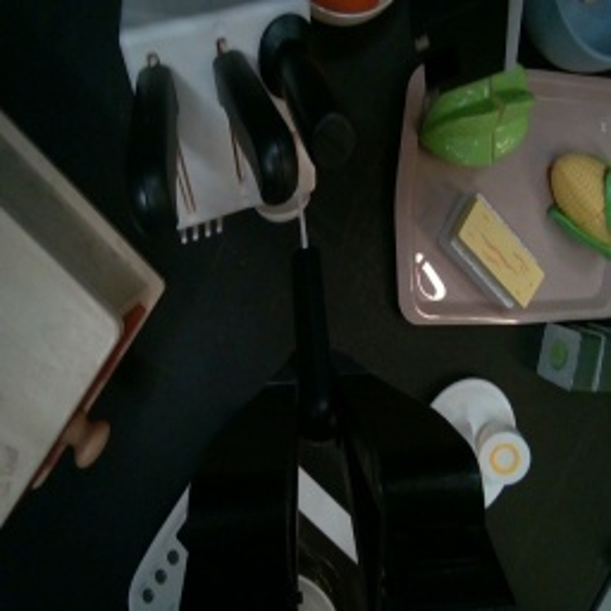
> Depth of the spot at pixel [502, 266] from the viewer (centimetres)? A rough figure will do. Just the number.
27
> distance from the spot at pixel [502, 356] to the spot at pixel [120, 149] (centimetres)? A rough figure will do. Just the number.
32
> Find a food tray. Give the pixel, then the depth in centimetres.
[490, 204], 30 centimeters
